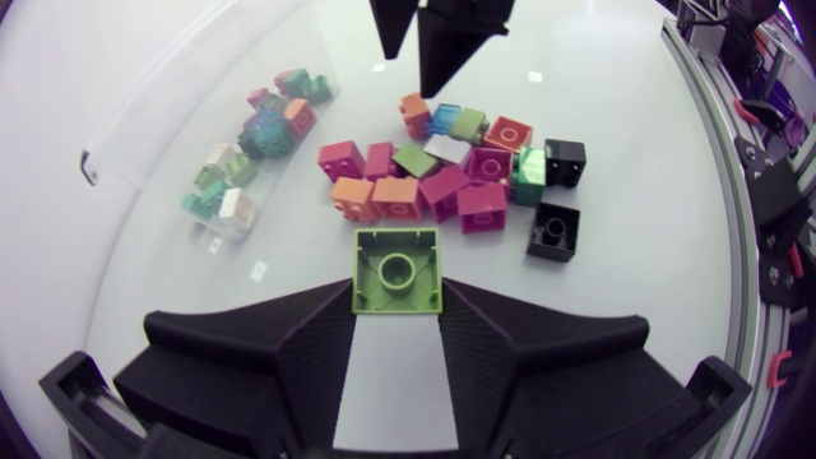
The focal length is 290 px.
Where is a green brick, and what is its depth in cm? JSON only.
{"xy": [398, 273], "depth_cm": 10.3}
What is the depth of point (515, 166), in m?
0.193
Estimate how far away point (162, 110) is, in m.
0.144
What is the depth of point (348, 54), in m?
0.393
